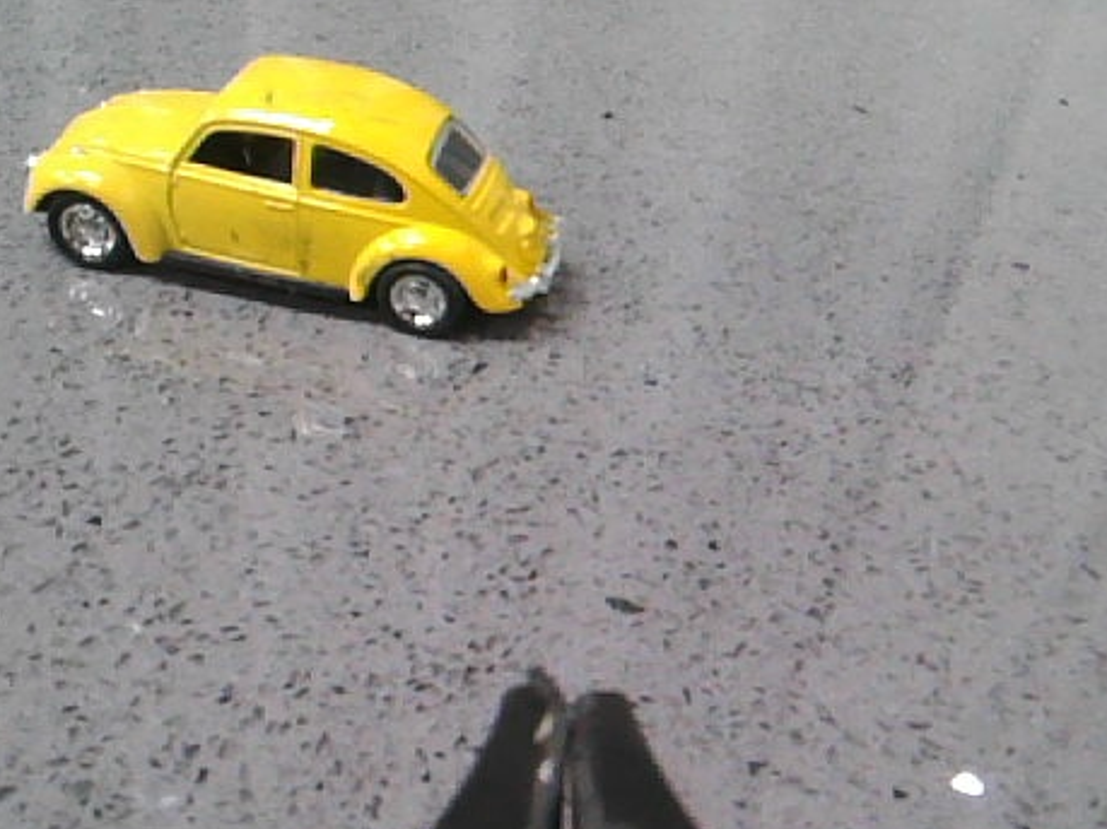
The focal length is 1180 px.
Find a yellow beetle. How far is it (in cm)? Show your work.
Pixel: (293, 191)
Endpoints: (61, 132), (561, 236)
Span in the image = sqrt((561 - 61)^2 + (236 - 132)^2) = 511 px
Actual span: about 10.5 cm
Distance from the camera = focal length * actual span / span in the image = 1180 * 10.5 / 511 = 24.2 cm
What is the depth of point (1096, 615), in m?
0.206
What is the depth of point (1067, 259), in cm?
32.1
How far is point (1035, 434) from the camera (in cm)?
24.9
